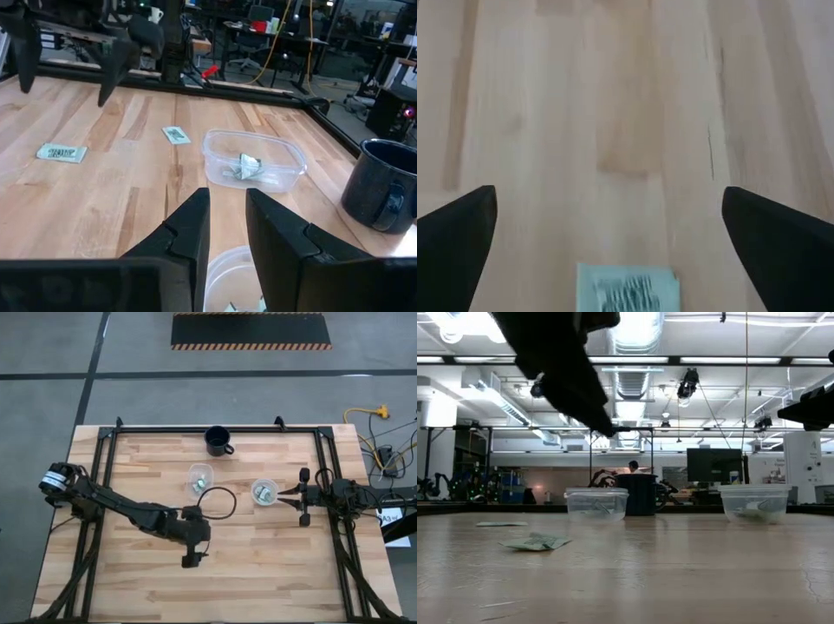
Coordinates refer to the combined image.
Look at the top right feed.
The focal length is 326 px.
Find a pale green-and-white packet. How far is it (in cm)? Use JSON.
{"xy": [624, 292], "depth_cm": 19.4}
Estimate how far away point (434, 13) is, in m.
0.238
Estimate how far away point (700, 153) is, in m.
0.223
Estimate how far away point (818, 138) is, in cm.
23.2
